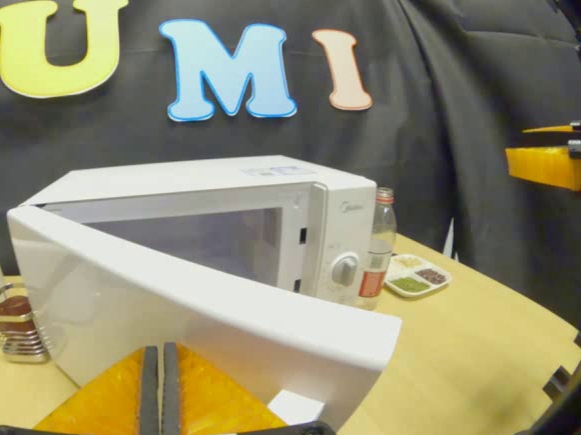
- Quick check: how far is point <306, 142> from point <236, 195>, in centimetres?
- 62.9 cm
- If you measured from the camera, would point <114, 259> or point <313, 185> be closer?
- point <114, 259>
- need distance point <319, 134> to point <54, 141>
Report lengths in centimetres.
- 74.0 cm
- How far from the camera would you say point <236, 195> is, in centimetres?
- 35.4 cm
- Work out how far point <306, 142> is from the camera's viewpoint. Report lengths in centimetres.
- 93.2 cm
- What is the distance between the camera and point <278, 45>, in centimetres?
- 82.0 cm
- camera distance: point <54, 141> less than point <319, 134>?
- yes
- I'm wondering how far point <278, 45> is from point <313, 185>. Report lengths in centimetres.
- 66.9 cm
